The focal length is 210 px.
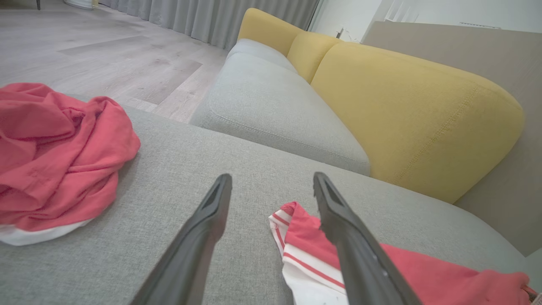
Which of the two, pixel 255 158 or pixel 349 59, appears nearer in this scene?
pixel 255 158

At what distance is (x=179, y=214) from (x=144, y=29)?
311.1cm

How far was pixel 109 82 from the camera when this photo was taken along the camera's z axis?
3.611 ft

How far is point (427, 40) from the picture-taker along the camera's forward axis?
1021mm

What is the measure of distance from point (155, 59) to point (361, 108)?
5.536 feet

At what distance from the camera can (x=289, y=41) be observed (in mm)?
2441

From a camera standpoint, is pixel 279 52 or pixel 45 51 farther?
pixel 279 52

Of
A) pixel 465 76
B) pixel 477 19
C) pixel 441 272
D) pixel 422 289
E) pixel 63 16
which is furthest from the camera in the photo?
pixel 63 16

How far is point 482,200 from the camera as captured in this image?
2.096 feet

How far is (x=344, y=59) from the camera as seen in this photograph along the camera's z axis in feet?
3.682

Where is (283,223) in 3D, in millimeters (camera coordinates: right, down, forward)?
(13, 65, 216)

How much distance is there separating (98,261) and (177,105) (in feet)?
3.881

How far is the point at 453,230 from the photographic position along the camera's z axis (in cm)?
37.8

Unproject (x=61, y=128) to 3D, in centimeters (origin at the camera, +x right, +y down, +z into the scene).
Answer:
(-18.0, -2.9, 17.0)

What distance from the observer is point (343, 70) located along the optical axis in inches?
43.16

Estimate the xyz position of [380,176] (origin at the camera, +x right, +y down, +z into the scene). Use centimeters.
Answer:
(35.9, 5.0, 67.7)

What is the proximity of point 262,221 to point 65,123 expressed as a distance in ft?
0.667

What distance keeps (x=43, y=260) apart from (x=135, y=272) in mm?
60

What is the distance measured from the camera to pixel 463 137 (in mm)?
533

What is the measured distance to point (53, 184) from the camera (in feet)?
0.470

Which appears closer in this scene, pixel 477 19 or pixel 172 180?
pixel 172 180

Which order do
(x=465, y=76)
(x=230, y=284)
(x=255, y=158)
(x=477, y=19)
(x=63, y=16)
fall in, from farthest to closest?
(x=63, y=16) > (x=477, y=19) > (x=465, y=76) > (x=255, y=158) > (x=230, y=284)

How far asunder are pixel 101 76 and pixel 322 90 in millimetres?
1275
